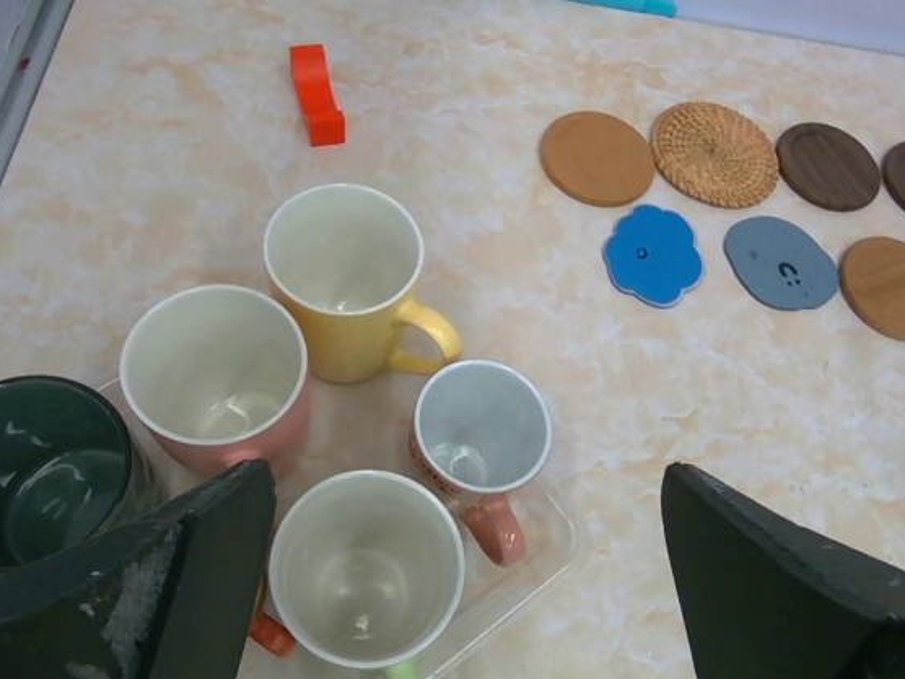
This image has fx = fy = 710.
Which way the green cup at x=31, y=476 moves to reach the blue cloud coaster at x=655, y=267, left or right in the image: right.
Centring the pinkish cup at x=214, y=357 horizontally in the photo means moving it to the right.
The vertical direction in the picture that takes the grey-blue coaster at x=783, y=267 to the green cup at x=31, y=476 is down.
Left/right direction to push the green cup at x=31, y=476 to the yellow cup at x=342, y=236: right.
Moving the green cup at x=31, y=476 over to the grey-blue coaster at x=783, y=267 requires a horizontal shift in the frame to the right.
